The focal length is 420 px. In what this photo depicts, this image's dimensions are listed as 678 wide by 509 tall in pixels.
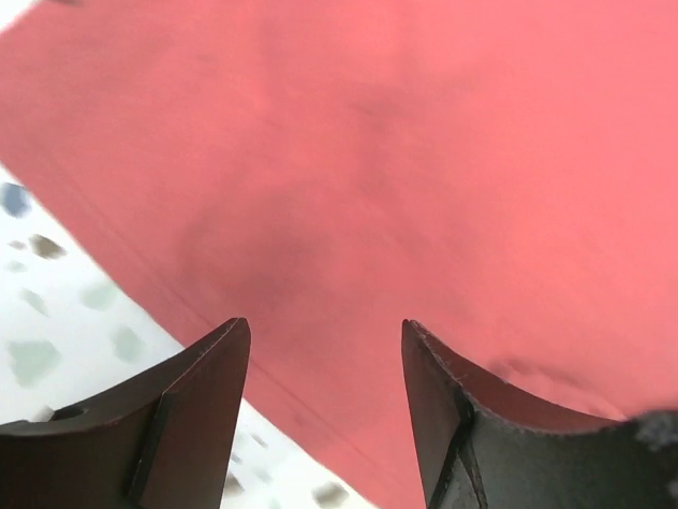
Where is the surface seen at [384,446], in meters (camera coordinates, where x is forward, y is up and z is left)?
(0.239, -0.111, -0.026)

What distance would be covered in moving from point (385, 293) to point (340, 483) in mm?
117

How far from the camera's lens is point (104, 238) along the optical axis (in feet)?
0.690

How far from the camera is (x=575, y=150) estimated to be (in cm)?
21.6

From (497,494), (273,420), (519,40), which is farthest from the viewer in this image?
(273,420)

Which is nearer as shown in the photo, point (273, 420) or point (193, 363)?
point (193, 363)

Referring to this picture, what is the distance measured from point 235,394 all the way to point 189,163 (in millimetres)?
124

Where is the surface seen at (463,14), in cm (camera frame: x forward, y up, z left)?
(20.2, 11.7, -6.1)

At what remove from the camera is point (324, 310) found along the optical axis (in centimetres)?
22.3

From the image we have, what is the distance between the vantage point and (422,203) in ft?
0.710

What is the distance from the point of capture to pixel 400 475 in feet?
0.797

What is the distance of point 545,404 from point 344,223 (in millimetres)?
150

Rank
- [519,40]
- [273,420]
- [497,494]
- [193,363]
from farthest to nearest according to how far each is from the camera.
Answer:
[273,420]
[519,40]
[193,363]
[497,494]

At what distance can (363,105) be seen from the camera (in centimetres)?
20.7

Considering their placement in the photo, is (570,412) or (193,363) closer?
(570,412)

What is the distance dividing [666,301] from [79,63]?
333mm

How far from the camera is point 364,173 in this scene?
0.696ft

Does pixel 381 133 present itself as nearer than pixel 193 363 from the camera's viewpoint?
No

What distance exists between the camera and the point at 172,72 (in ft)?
0.653

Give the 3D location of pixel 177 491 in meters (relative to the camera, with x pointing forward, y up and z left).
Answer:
(0.084, -0.048, 0.033)

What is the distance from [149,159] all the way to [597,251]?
0.240 m

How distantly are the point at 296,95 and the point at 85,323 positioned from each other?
159 mm

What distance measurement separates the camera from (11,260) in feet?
0.687
